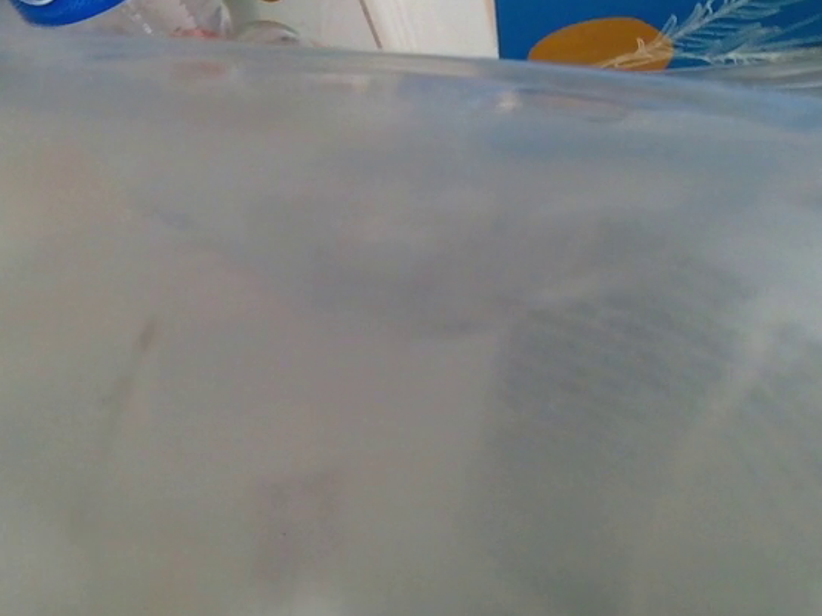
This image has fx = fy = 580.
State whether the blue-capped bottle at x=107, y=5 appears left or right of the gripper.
left
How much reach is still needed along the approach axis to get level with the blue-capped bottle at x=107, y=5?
5.0 in
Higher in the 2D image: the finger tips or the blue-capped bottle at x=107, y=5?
the blue-capped bottle at x=107, y=5
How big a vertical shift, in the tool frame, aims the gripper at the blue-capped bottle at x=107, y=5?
3.4 in up
